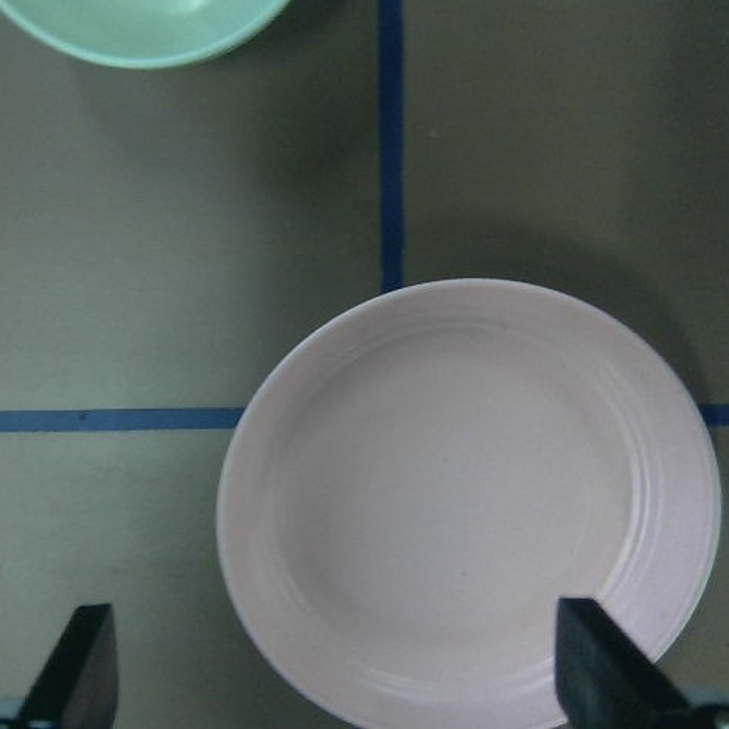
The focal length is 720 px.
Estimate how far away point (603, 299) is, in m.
0.306
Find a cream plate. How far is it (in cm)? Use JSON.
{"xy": [473, 453], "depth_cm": 31.7}
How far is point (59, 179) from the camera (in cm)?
31.4
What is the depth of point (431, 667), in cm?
33.0
